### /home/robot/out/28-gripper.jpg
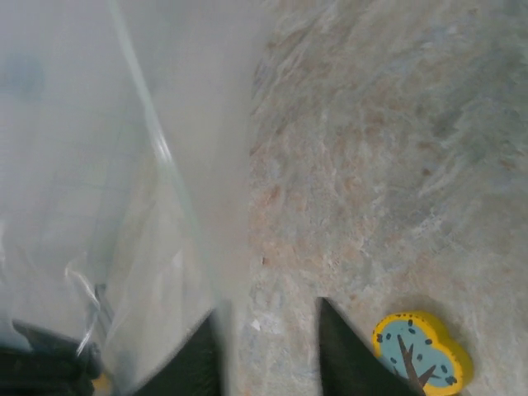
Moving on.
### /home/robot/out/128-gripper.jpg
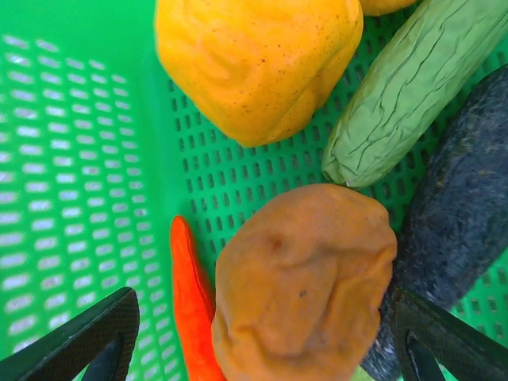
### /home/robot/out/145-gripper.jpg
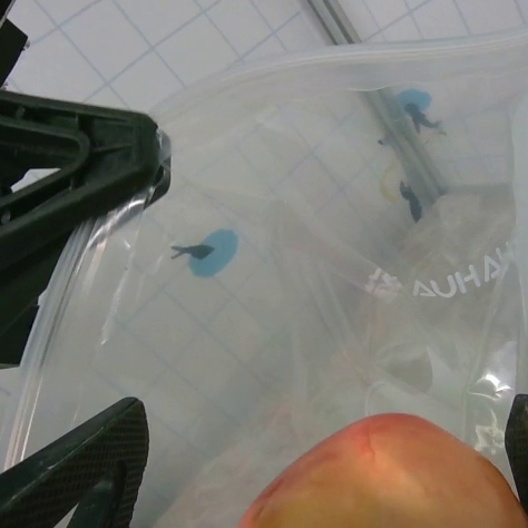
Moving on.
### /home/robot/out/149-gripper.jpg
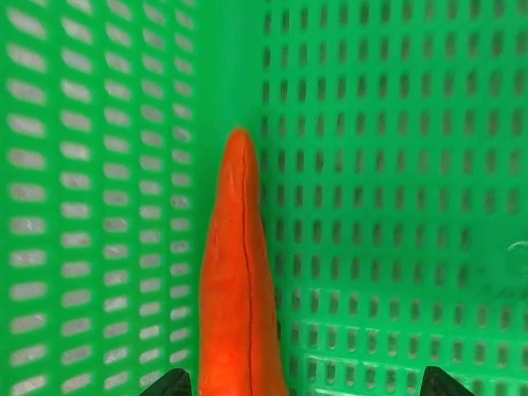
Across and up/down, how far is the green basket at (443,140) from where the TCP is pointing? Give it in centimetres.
right: 4.3 cm and up: 4.3 cm
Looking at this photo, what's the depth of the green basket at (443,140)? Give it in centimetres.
12.9 cm
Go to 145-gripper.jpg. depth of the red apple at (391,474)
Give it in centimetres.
8.7 cm
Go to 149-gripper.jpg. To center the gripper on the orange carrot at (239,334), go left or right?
left
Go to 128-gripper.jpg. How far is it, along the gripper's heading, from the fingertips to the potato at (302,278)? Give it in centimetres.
0.7 cm
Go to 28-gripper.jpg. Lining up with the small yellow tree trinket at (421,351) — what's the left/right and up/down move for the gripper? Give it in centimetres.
right: 7.8 cm and down: 7.1 cm
